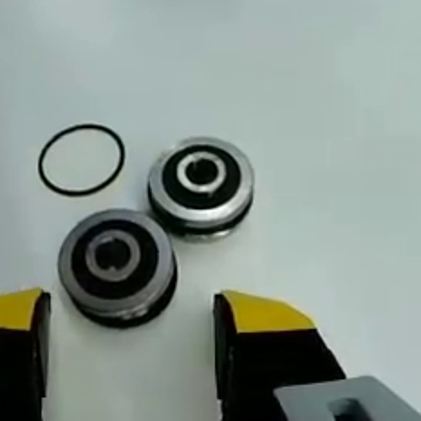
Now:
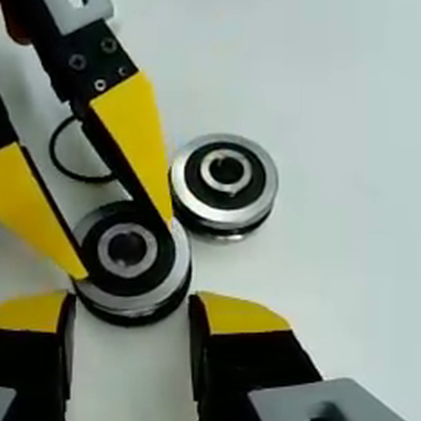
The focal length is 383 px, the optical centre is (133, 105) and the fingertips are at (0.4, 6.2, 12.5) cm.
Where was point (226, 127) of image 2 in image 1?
[200, 130]
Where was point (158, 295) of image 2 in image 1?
[145, 296]
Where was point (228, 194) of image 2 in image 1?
[205, 194]
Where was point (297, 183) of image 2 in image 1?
[275, 175]
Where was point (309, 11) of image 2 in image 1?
[281, 6]
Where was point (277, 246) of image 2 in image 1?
[260, 239]
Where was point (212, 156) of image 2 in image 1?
[187, 160]
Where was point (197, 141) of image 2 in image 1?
[173, 147]
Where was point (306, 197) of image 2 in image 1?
[286, 188]
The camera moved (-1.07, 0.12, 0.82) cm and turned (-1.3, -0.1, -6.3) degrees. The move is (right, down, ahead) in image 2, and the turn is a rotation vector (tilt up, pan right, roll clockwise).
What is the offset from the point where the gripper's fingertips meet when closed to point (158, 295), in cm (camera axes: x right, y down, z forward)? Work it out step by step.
In image 1: (145, 296)
Lens distortion: too large to triangulate
Depth ≈ 10.9 cm
Right of the camera ≈ 0.8 cm
Down from the camera ≈ 6.0 cm
Offset = (right, down, depth) - fingertips = (0.8, 6.0, 10.9) - (0.4, 6.2, 12.5) = (0.4, -0.2, -1.6) cm
Between the fingers? yes
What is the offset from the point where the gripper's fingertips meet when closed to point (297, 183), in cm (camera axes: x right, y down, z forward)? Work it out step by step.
In image 1: (275, 175)
Lens distortion: too large to triangulate
Depth ≈ 15.4 cm
Right of the camera ≈ 7.2 cm
Down from the camera ≈ 3.4 cm
Offset = (right, down, depth) - fingertips = (7.2, 3.4, 15.4) - (0.4, 6.2, 12.5) = (6.8, -2.8, 2.9) cm
Between the fingers? no
